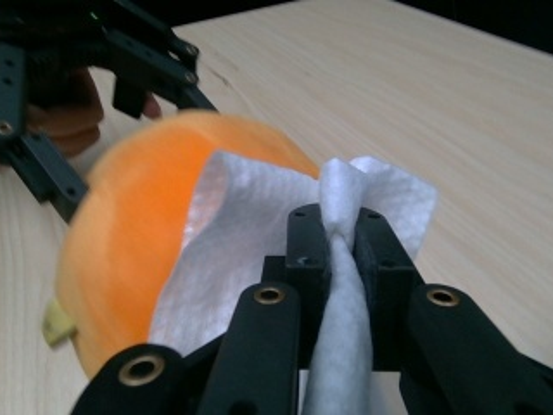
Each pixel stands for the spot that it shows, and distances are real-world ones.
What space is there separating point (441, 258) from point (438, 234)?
0.019 m

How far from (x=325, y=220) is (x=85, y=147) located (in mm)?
200

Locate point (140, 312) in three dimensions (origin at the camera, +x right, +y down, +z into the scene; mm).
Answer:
(-35, 27, 100)

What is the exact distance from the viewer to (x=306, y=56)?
1.433 ft

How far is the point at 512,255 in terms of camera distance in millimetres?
214

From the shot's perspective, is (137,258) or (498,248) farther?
(498,248)

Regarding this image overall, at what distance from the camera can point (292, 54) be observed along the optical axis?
441mm

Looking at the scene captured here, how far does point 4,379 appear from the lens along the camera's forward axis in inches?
7.12

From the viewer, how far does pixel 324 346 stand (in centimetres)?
6.8

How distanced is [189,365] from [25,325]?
7.25 inches

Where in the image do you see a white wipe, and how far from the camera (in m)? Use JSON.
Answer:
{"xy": [242, 242], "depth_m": 0.108}

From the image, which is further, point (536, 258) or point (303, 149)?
point (303, 149)

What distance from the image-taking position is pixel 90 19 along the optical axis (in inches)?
7.55

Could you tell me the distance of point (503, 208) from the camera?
0.242 m

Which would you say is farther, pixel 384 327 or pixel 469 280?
pixel 469 280

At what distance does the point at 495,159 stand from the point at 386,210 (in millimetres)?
194

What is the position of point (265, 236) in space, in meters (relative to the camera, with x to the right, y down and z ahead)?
(-0.003, 0.009, 0.114)

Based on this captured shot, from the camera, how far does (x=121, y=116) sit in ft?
1.164
